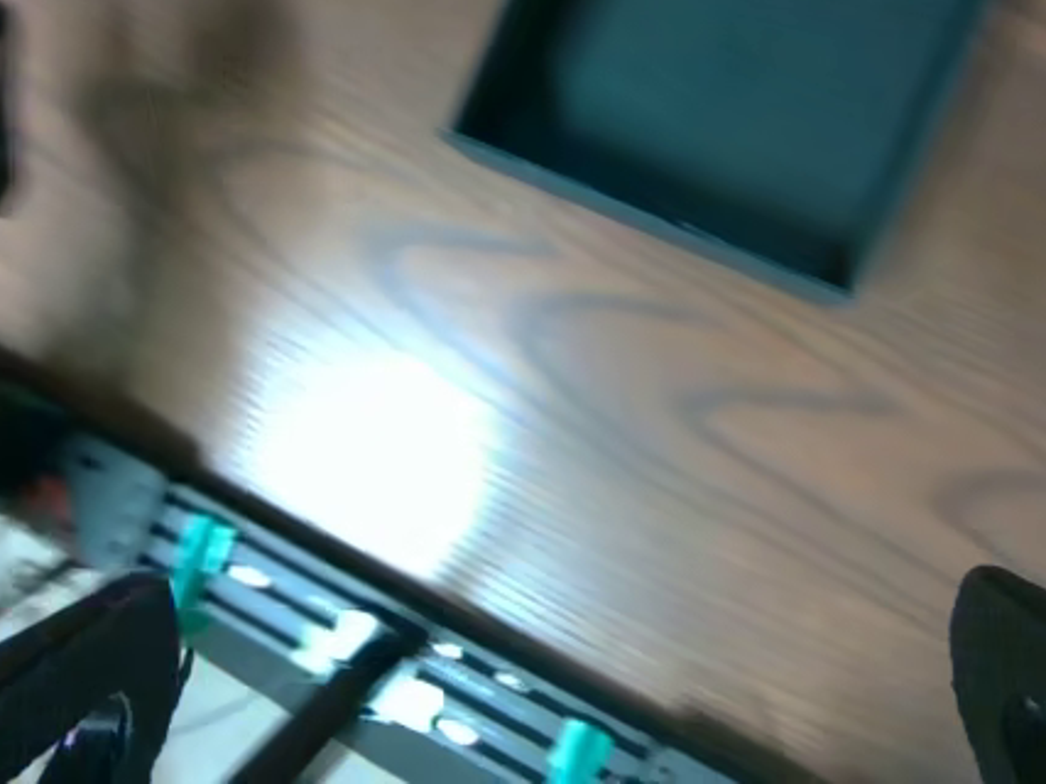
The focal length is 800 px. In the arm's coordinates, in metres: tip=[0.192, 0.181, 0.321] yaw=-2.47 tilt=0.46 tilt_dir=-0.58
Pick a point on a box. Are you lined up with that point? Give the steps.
Box: pixel (721, 64)
Spot straight below the gripper: (651, 411)
Error right in the image ~ 0.035 m
Error up in the image ~ 0.183 m
Image right, in the arm's axes = (cos(yaw), sin(yaw)) = (cos(-2.47), sin(-2.47)) = (-0.783, -0.622)
Image up, in the arm's axes = (-sin(yaw), cos(yaw)) = (0.622, -0.783)
Move = error right * image right + error up * image up = 0.035 * (-0.783, -0.622) + 0.183 * (0.622, -0.783) = (0.086, -0.165) m
Target = tip + move = (0.192, 0.181) + (0.086, -0.165) = (0.278, 0.016) m
Distance to move = sqrt(0.086**2 + (-0.165)**2) = 0.186 m
Lined up (within 0.02 m)? 0.186 >= 0.02, so no
